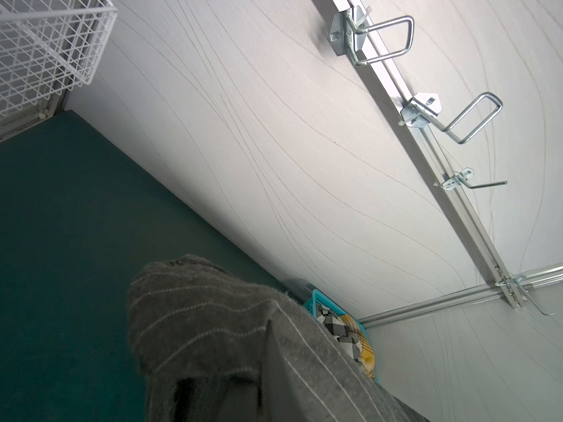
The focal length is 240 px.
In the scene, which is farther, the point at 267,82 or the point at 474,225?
the point at 474,225

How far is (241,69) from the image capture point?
0.446 metres

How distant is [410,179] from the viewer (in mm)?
585

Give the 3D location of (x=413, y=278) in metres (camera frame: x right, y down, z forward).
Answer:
(0.408, 0.197, 0.793)

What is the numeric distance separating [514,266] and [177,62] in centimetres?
97.9

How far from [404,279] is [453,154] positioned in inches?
16.27

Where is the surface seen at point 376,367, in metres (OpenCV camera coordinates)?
(0.332, 0.521, 0.892)

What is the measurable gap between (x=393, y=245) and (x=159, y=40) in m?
0.735

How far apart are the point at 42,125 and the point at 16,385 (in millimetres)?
453

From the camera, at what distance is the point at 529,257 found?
0.704 m

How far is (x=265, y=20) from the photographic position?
1.308ft

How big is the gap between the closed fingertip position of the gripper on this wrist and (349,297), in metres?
0.864

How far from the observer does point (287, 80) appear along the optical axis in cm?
45.7

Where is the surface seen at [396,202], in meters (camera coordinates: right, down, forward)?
(0.283, -0.022, 0.624)

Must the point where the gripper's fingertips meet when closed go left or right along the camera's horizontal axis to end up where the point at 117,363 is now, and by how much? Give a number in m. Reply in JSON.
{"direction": "left", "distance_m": 0.275}

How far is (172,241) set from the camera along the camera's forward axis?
1.906 feet

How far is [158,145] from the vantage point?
557 mm

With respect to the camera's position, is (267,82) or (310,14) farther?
(267,82)

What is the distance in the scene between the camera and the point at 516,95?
470mm

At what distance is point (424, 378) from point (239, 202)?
0.764m

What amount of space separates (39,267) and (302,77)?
558 millimetres

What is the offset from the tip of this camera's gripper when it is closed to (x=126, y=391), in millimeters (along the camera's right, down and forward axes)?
(-253, 238, 284)

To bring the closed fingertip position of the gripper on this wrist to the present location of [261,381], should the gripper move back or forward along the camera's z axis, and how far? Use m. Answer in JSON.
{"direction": "back", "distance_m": 0.025}

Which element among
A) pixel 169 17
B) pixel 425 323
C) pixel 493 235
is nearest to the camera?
pixel 169 17

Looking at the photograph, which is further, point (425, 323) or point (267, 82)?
point (425, 323)

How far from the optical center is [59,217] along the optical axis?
1.332 ft

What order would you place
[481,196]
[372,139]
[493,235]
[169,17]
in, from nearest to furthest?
[169,17] → [372,139] → [481,196] → [493,235]
